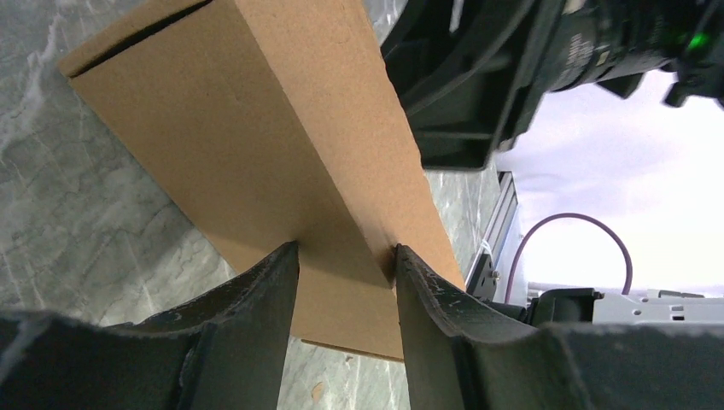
In the real scene, point (x=396, y=273) and point (x=35, y=122) are separated by 14.0 centimeters, point to point.
Checking point (x=499, y=307) against point (x=35, y=122), the farther from the camera turns out to be point (x=499, y=307).
As far as I can tell, point (x=299, y=184) is 12.4 centimeters from the camera.
Point (x=396, y=273) appears at a camera distance of 13.7 centimeters.
The range from the camera to point (x=513, y=38) is 15.9 centimeters.
Relative to the camera, point (x=509, y=162) sits at a depth of 63.2 centimeters.
